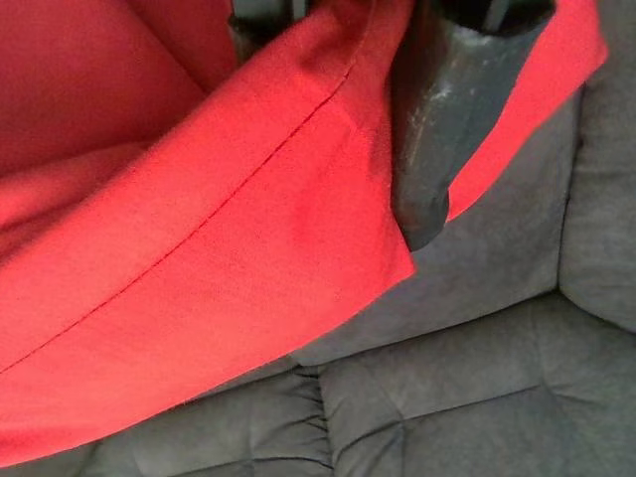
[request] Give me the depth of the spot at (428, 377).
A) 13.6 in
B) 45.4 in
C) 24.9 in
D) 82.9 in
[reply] C
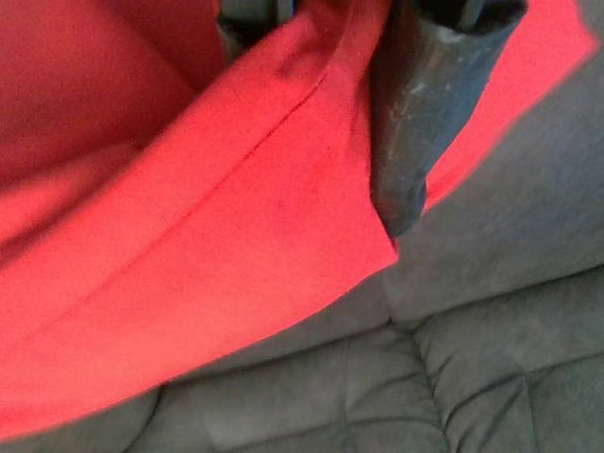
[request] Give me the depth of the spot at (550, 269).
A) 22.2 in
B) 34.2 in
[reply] A
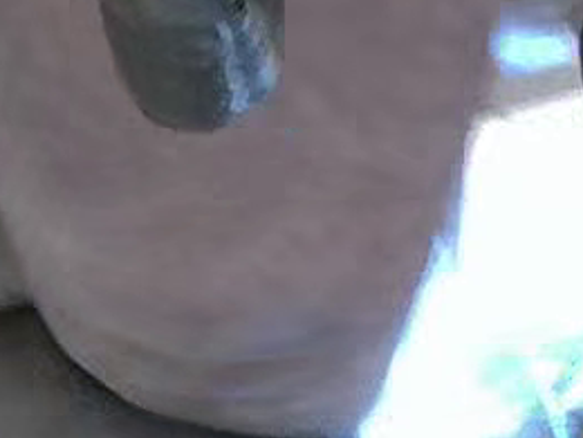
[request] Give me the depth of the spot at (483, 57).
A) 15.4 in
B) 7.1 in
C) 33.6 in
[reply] A
